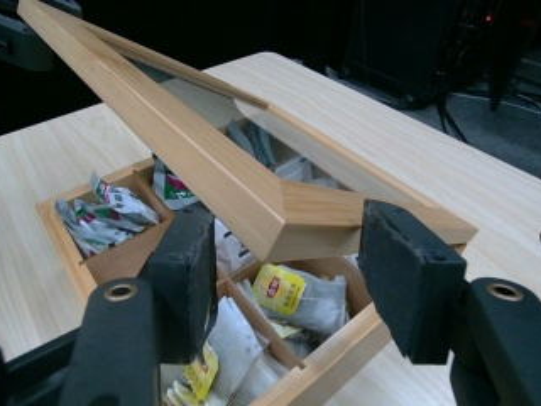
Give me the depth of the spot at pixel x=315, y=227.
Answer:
8.9cm.
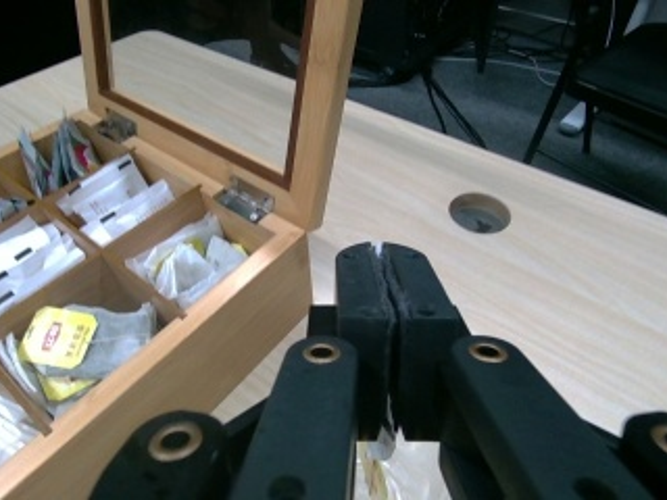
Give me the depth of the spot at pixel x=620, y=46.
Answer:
104.4cm.
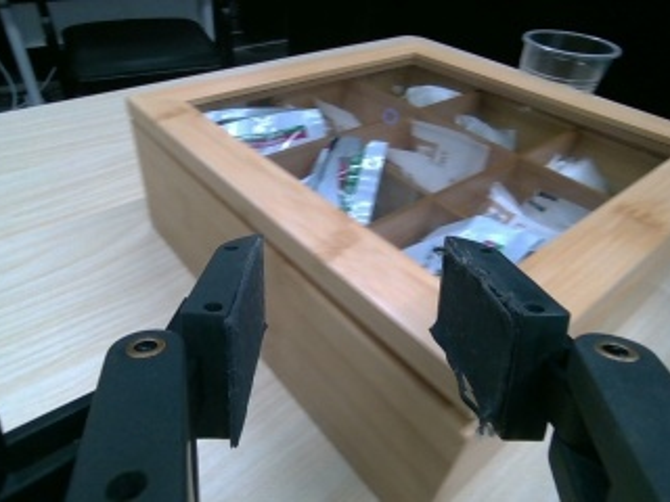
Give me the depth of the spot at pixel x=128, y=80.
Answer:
111.0cm.
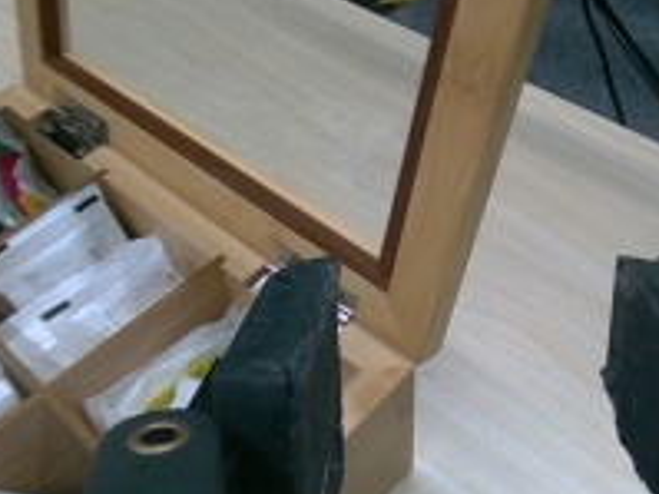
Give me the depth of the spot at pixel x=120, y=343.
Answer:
24.0cm.
